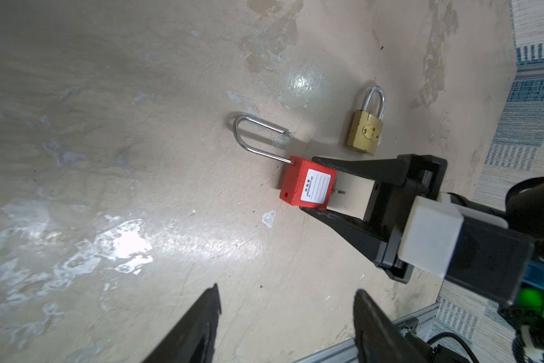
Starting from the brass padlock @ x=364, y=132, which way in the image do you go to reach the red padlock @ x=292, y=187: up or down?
Down
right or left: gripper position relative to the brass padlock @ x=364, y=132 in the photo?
Left
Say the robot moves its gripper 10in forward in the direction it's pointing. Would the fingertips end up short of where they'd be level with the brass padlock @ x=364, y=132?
No
